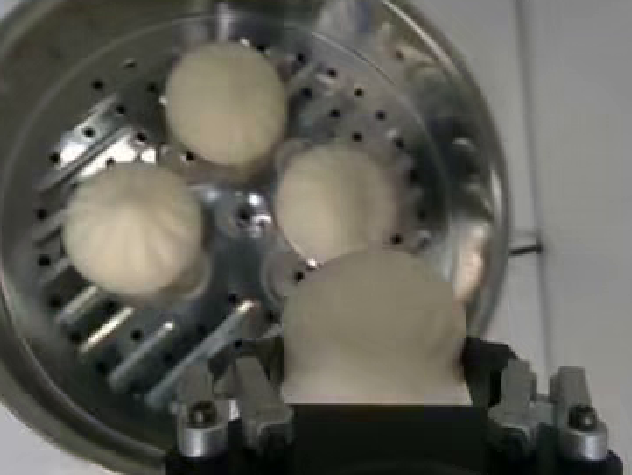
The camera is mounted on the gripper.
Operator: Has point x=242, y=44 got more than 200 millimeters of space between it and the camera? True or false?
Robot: true
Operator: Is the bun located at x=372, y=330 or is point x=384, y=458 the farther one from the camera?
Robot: the bun located at x=372, y=330
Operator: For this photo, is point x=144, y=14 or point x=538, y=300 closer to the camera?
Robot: point x=144, y=14
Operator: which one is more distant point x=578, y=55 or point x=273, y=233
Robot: point x=578, y=55
